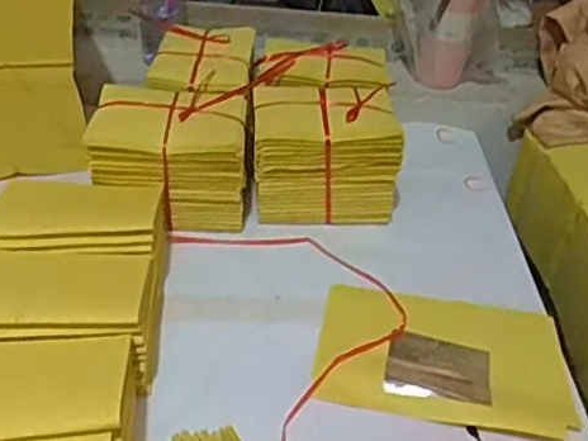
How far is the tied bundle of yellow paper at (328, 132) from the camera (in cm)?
92.5
